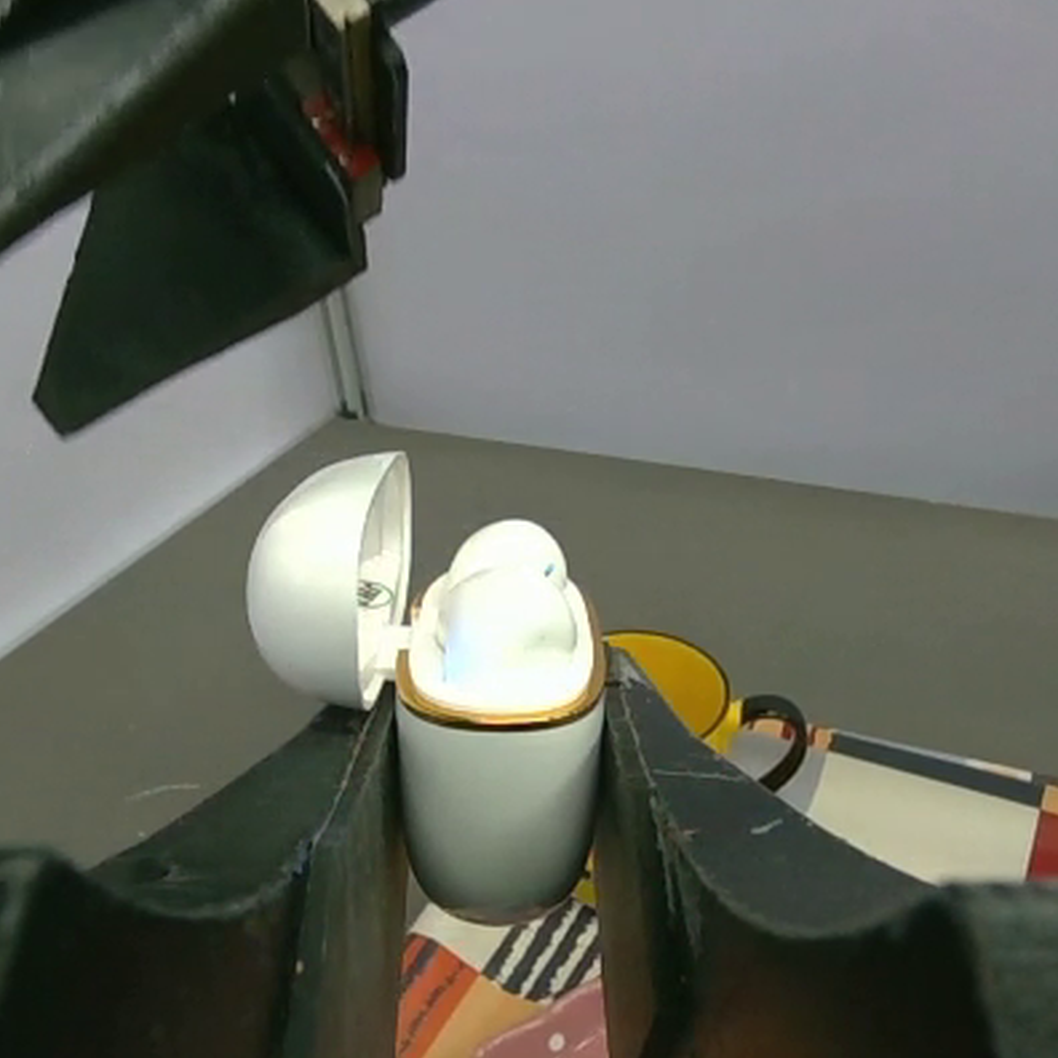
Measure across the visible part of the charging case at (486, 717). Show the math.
Actual size ≈ 5.2 cm
Opposite edges: (317, 475), (584, 858)
Apparent size = sqrt((584 - 317)^2 + (858 - 475)^2) = 467 px
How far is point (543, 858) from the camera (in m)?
0.110
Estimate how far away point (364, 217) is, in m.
0.237
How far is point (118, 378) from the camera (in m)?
0.243
